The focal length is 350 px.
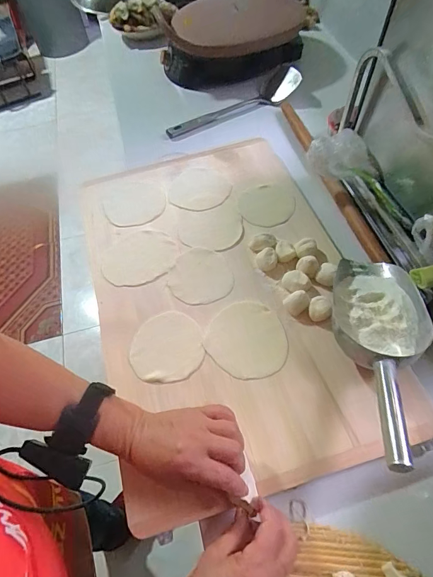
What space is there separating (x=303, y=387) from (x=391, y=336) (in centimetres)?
12.3

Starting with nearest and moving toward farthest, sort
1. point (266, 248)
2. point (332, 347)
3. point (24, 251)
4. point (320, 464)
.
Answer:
point (320, 464), point (332, 347), point (266, 248), point (24, 251)

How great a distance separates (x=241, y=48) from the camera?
78.1cm

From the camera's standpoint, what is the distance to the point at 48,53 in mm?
2266

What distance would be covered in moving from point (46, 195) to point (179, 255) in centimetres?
127.9

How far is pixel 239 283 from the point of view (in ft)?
1.707

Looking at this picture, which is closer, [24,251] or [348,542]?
[348,542]

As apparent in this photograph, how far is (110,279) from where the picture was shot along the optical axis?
533mm

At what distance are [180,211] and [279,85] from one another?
0.419 meters

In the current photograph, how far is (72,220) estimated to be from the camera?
1.538 metres

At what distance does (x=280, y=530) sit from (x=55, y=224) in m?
1.543

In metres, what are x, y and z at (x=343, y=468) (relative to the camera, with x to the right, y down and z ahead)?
(0.139, 0.196, 0.394)

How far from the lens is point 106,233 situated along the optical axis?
587mm

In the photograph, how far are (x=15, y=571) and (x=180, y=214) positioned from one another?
0.478 m

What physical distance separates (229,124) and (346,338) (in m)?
0.559

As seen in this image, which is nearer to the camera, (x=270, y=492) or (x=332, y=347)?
(x=270, y=492)

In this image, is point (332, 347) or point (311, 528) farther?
point (332, 347)

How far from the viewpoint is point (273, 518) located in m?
0.335

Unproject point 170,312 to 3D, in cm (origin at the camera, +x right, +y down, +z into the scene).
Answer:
(-6.5, 3.4, 50.0)

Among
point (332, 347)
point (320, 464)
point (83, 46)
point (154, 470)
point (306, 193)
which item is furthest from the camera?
point (83, 46)

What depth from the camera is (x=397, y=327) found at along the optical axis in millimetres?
446

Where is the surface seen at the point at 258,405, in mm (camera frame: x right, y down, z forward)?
(51, 141, 432)

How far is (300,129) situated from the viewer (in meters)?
0.745
